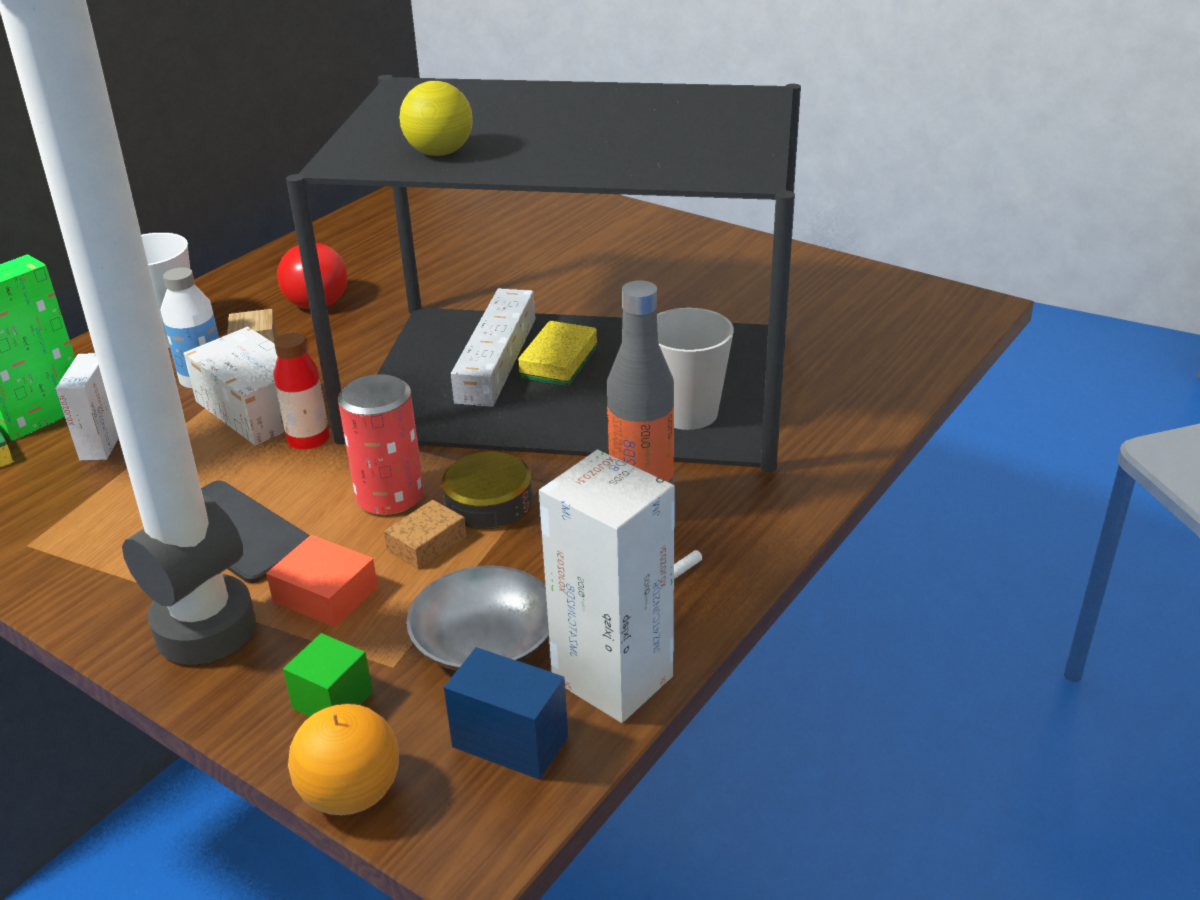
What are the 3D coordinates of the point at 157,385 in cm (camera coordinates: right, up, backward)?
(-31.7, 4.6, -88.2)

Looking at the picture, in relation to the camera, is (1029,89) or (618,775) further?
(1029,89)

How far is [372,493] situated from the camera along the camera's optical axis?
3.790ft

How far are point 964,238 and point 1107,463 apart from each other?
2.662ft

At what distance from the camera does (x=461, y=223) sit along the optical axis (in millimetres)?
1715

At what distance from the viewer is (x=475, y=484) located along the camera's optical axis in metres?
1.152

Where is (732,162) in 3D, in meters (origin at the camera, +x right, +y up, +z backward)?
(0.120, 0.261, -1.116)

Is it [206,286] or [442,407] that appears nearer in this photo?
[442,407]

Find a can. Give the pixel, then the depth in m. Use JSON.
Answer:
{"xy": [381, 444], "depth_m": 1.123}

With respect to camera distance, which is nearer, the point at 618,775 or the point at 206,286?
the point at 618,775

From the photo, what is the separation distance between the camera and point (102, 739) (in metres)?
1.810

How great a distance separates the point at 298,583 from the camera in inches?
41.19

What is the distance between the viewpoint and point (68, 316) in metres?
1.541

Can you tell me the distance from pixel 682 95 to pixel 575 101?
4.35 inches

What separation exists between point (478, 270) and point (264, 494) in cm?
50.6

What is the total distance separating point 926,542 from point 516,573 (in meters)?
1.460

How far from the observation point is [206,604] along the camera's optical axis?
1.003m

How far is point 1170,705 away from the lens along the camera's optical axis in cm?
198.7
